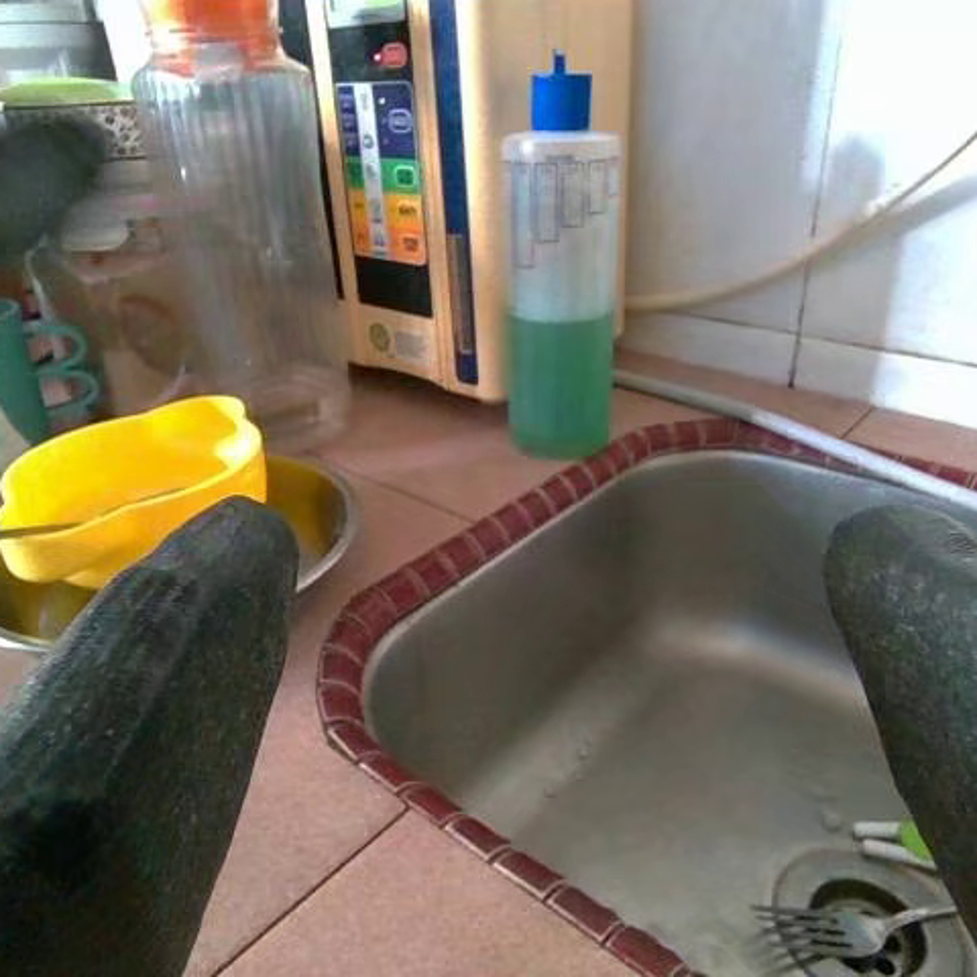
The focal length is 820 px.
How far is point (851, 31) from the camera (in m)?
0.456
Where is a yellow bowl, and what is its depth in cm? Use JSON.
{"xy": [129, 479], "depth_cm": 39.2}
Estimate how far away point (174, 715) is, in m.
0.067
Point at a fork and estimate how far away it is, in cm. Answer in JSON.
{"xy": [823, 929], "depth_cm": 37.8}
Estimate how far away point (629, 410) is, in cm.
52.4
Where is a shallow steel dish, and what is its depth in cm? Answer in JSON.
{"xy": [314, 513], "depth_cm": 38.6}
